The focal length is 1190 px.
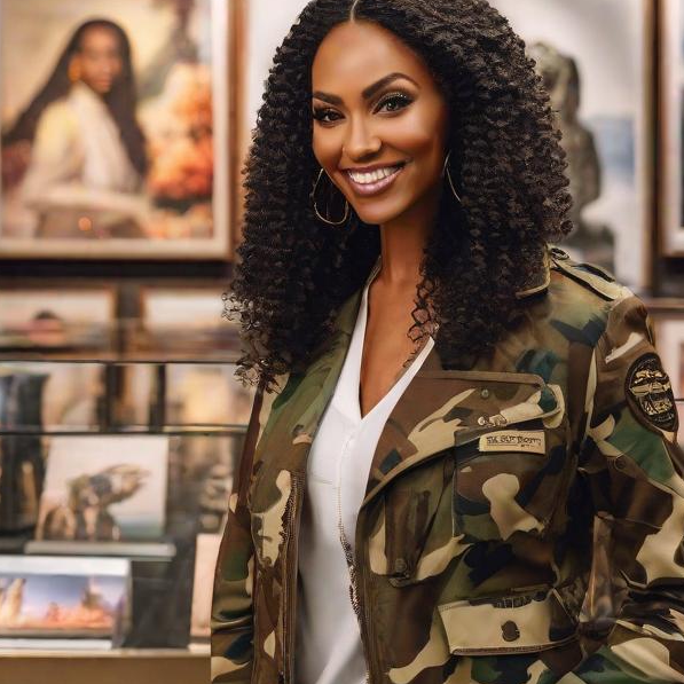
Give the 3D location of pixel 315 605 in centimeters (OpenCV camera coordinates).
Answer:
(-3, 29, 131)

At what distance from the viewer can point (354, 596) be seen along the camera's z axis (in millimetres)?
1242

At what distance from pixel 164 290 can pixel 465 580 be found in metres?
4.00

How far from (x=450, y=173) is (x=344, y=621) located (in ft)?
1.63

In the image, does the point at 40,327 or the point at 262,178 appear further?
the point at 40,327

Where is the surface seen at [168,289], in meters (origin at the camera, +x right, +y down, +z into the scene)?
(-0.74, -0.23, 5.09)

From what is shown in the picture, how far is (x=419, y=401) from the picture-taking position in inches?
48.7

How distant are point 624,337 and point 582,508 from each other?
198mm

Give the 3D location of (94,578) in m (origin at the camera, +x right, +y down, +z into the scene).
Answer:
(-0.42, 0.40, 2.07)

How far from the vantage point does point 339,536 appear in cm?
127

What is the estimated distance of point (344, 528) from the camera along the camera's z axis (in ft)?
4.11

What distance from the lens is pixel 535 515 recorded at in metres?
1.21

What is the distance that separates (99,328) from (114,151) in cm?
158

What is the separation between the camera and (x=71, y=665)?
193 cm

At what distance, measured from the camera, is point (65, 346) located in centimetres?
317

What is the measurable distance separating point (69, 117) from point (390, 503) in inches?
164

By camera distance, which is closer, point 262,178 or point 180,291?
point 262,178

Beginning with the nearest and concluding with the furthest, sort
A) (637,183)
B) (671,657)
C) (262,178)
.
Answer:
(671,657), (262,178), (637,183)

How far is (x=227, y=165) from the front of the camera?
501cm

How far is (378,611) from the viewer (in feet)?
3.98

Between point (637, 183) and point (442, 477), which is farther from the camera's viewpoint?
point (637, 183)

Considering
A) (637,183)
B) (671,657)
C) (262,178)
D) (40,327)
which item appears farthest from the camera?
(637,183)

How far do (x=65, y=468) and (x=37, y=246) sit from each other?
3.03 m
